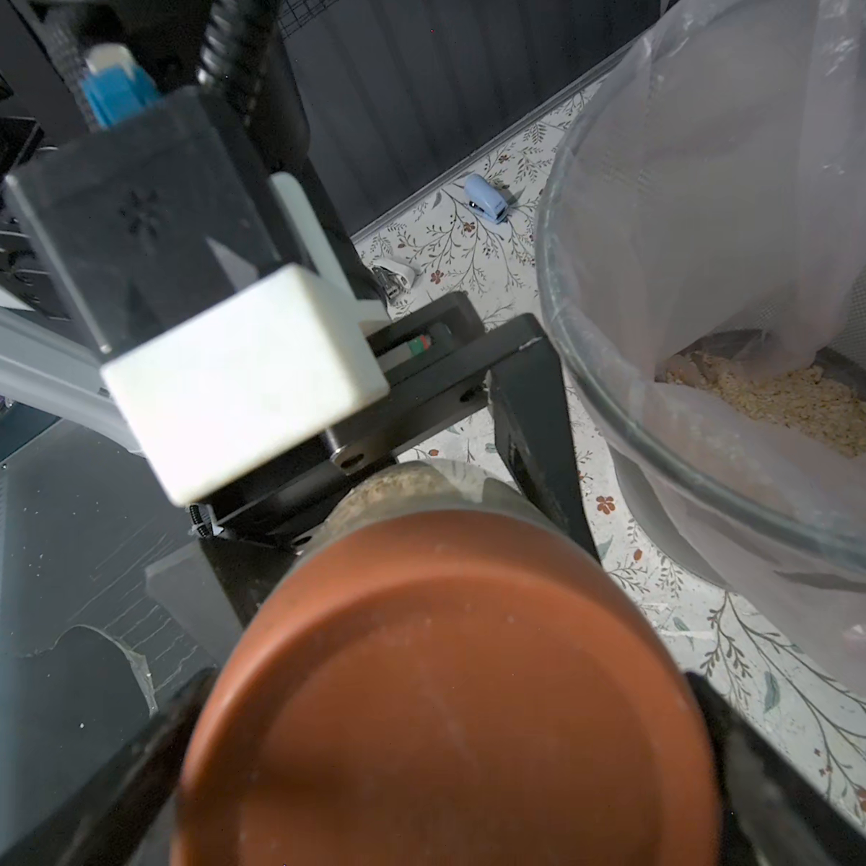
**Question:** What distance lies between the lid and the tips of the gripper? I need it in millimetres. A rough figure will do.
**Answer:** About 34 mm.

